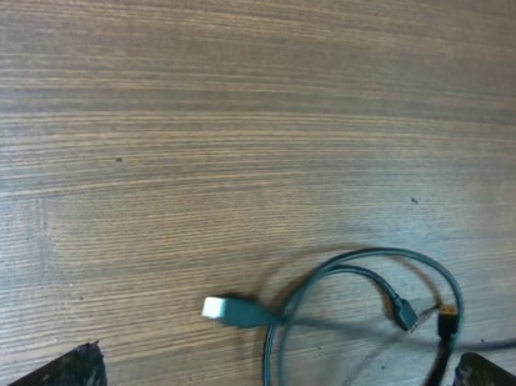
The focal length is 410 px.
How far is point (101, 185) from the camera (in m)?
0.244
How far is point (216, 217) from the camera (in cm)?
26.9
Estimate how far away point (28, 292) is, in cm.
23.1
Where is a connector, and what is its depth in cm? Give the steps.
Location: (239, 312)
Edges: (204, 306), (279, 319)
Apparent size = sqrt((279 - 204)^2 + (319 - 306)^2) = 76 px
True size: about 5.3 cm
Distance = focal length * true size / apparent size = 410 * 5.3 / 76 = 28.6 cm
